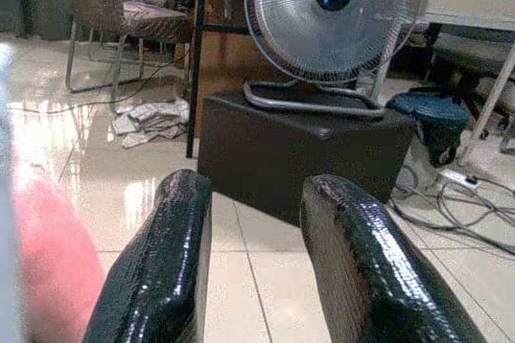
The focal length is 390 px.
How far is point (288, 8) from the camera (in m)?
1.029
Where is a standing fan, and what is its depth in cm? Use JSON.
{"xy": [333, 2], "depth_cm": 97.9}
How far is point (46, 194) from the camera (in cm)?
63.4
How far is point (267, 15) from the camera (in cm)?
103.8
